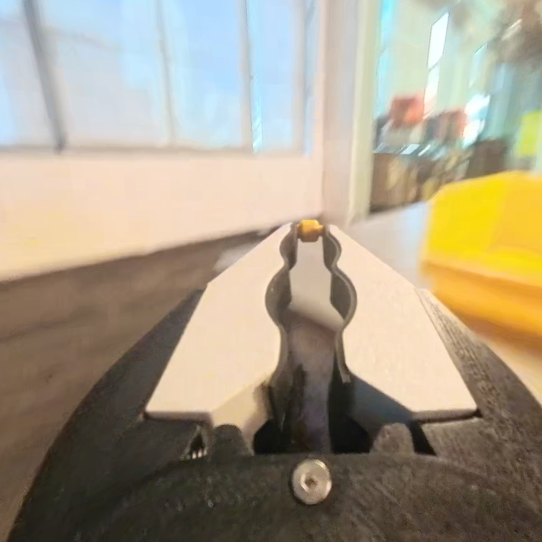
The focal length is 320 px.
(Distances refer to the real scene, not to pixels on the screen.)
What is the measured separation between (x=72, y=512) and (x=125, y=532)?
0.012m

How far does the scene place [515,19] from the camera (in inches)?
163.94

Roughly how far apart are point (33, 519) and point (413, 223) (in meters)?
0.651

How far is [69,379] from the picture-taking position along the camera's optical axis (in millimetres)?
1356

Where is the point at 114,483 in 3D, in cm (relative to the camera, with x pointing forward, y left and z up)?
(5.9, 2.5, -3.5)

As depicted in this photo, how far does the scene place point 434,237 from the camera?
0.987ft

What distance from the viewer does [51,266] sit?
234.2 centimetres

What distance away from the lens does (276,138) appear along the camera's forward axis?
329.4 centimetres

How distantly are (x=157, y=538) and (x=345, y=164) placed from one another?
3.749 m

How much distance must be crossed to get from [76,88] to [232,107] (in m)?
1.170

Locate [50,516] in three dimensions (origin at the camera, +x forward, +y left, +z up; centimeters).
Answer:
(5.6, 3.3, -3.7)

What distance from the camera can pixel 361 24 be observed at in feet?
9.592

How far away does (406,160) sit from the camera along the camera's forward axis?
375.2cm

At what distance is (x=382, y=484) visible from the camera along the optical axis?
0.049 meters

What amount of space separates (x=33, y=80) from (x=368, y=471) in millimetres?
2716

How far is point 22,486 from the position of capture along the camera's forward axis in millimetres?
960

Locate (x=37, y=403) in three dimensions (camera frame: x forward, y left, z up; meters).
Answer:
(1.245, 0.774, -0.448)
